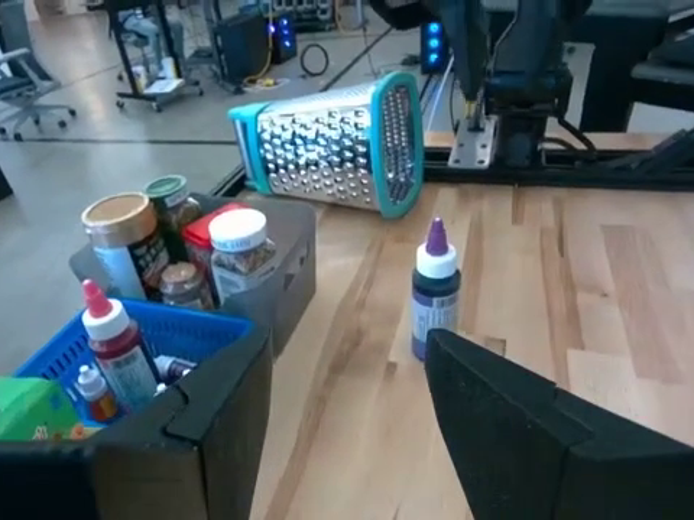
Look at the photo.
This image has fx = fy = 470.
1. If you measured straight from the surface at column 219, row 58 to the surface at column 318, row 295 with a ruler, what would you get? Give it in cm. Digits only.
419.1
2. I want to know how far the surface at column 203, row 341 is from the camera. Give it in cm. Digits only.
36.2
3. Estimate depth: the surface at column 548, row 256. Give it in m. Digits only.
0.479
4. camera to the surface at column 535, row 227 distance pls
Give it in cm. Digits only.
52.2
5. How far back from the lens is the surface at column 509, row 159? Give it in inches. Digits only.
23.7
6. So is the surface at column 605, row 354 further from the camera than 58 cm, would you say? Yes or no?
No.
